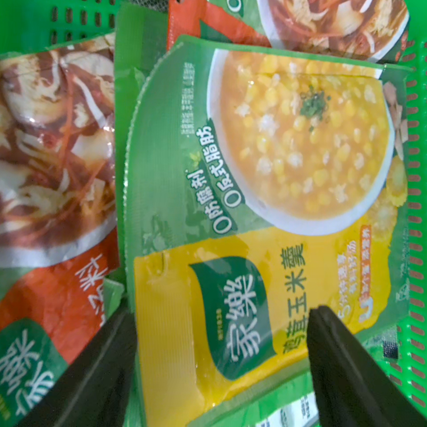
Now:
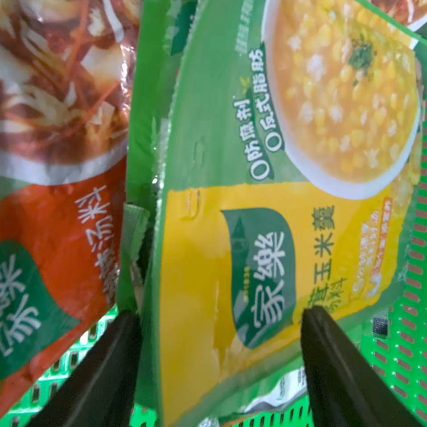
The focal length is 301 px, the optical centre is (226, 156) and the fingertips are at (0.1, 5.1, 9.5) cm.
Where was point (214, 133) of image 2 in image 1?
[171, 204]
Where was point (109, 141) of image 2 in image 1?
[102, 214]
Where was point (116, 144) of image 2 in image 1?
[109, 214]
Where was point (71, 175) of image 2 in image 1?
[69, 252]
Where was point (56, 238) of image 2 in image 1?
[62, 307]
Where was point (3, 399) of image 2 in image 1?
out of view
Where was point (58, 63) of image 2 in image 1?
[51, 156]
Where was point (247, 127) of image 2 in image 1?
[204, 192]
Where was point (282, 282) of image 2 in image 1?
[255, 320]
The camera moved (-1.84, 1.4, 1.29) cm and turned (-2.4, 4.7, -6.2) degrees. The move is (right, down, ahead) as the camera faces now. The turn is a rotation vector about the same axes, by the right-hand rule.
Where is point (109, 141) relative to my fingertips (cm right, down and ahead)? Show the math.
Same point in image 1: (102, 214)
Lens distortion: small, but non-square pixels can throw off triangulation
Depth ≈ 9.6 cm
Right of the camera = (x - centre x) * depth / focal length = (109 - 226) * 9.6 / 301 = -3.7 cm
Down from the camera = (y - centre y) * depth / focal length = (141 - 156) * 9.6 / 301 = -0.5 cm
Offset = (right, down, depth) - fingertips = (-3.7, -0.5, 9.6) - (0.1, 5.1, 9.5) = (-3.8, -5.6, 0.1) cm
Between the fingers? no
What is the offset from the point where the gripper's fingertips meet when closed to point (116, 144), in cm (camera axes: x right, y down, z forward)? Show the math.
Same point in image 1: (109, 214)
Lens distortion: small, but non-square pixels can throw off triangulation
Depth ≈ 9.8 cm
Right of the camera = (x - centre x) * depth / focal length = (116 - 226) * 9.8 / 301 = -3.6 cm
Down from the camera = (y - centre y) * depth / focal length = (144 - 156) * 9.8 / 301 = -0.4 cm
Offset = (right, down, depth) - fingertips = (-3.6, -0.4, 9.8) - (0.1, 5.1, 9.5) = (-3.7, -5.5, 0.3) cm
Between the fingers? no
